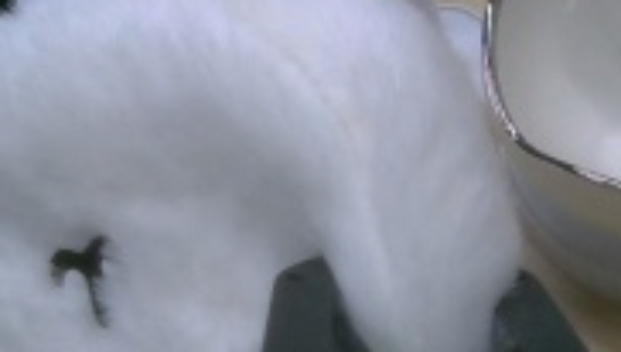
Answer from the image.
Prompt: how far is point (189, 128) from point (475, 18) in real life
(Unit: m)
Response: About 0.292m.

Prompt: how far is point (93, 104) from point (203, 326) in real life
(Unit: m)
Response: About 0.044m.

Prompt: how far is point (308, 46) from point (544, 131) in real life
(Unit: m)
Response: About 0.166m.

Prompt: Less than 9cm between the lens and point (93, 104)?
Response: No.

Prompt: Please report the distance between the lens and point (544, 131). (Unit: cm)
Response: It's about 24.4cm away.

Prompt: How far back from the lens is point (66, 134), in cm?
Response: The camera is 12.3cm from point (66, 134).

